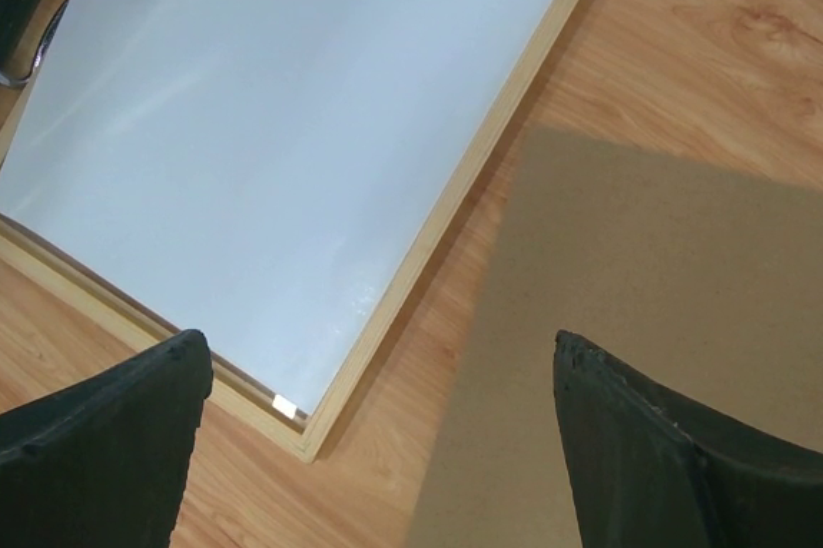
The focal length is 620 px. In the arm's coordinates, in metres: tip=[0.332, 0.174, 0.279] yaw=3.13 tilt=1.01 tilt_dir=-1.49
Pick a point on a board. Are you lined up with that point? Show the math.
Board: at (216, 189)
Going straight down, the gripper lands at: (450, 348)
Gap right in the picture ≈ -0.167 m
Gap up in the picture ≈ 0.114 m
Picture right, in the arm's axes = (cos(yaw), sin(yaw)) = (cos(3.13), sin(3.13)) = (-1.000, 0.012)
Picture up, in the arm's axes = (-sin(yaw), cos(yaw)) = (-0.012, -1.000)
Move = gap right × picture right + gap up × picture up = -0.167 × (-1.000, 0.012) + 0.114 × (-0.012, -1.000) = (0.166, -0.116) m
Target = tip + move = (0.332, 0.174) + (0.166, -0.116) = (0.498, 0.058) m
Distance to move = √(0.166² + (-0.116)²) = 0.203 m
Lined up (within 0.02 m)? 0.203 ≥ 0.02, so no
